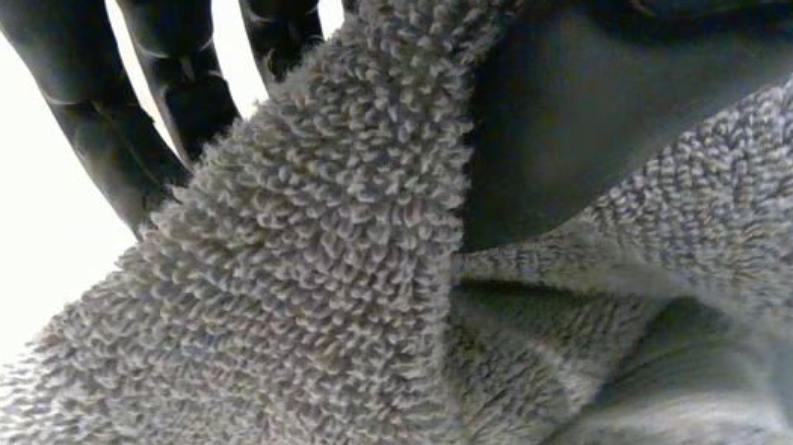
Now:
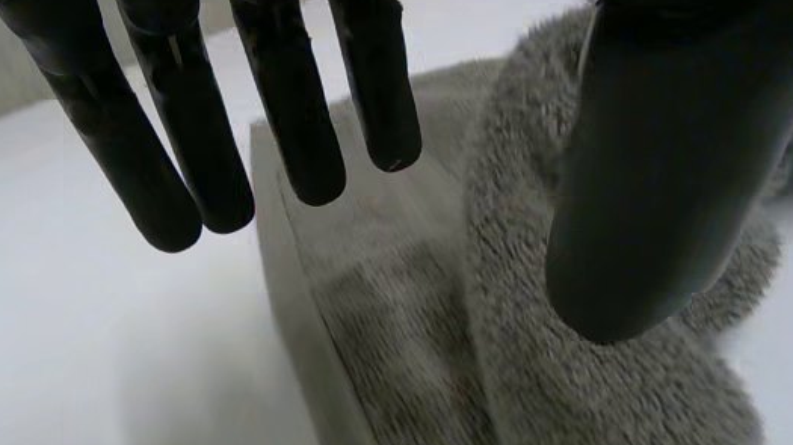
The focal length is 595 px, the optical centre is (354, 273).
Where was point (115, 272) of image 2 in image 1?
out of view
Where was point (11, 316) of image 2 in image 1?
out of view
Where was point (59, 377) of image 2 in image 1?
out of view
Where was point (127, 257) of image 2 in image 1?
out of view
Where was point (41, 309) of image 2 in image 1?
out of view
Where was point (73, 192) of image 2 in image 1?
out of view
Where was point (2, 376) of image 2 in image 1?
out of view
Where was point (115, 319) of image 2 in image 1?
out of view
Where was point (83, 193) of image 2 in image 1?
out of view
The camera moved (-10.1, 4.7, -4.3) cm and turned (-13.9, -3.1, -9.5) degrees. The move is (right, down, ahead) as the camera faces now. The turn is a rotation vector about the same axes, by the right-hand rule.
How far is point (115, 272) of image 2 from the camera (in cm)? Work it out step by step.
In image 1: out of view, so can't triangulate
Estimated depth ≈ 30.7 cm
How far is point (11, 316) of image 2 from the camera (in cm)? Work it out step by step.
In image 1: out of view, so can't triangulate
Estimated depth ≈ 30.0 cm
